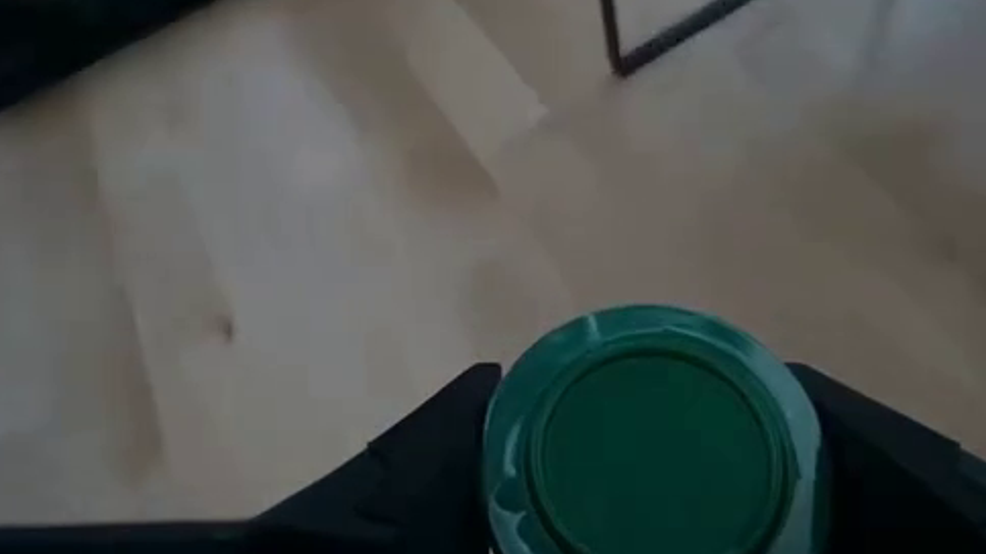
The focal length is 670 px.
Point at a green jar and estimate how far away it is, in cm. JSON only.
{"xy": [654, 457], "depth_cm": 8.2}
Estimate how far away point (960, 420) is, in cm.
23.0
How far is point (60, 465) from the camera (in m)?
0.28
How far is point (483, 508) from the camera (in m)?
0.08
